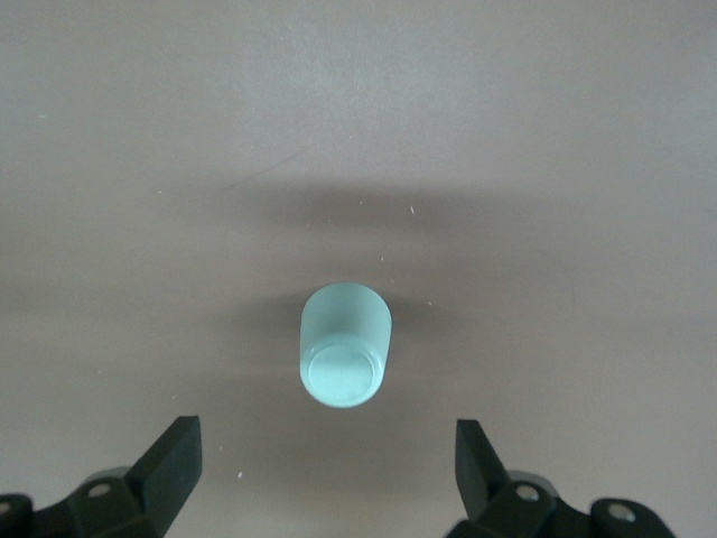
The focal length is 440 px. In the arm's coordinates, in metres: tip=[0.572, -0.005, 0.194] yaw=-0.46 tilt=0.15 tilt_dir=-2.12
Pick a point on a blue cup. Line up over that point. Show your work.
Blue cup: at (344, 316)
Going straight down, the gripper lands at: (348, 280)
Offset right in the image ~ -0.002 m
Offset up in the image ~ -0.012 m
Image right, in the arm's axes = (cos(yaw), sin(yaw)) = (cos(-0.46), sin(-0.46)) = (0.896, -0.444)
Image up, in the arm's axes = (-sin(yaw), cos(yaw)) = (0.444, 0.896)
Move = offset right * image right + offset up * image up = -0.002 * (0.896, -0.444) + (-0.012) * (0.444, 0.896) = (-0.007, -0.010) m
New position = tip + move = (0.572, -0.005) + (-0.007, -0.010) = (0.565, -0.015) m
Length of the move = sqrt((-0.007)**2 + (-0.010)**2) = 0.012 m
Lined up to begin with (within 0.02 m)? 0.012 < 0.02, so yes
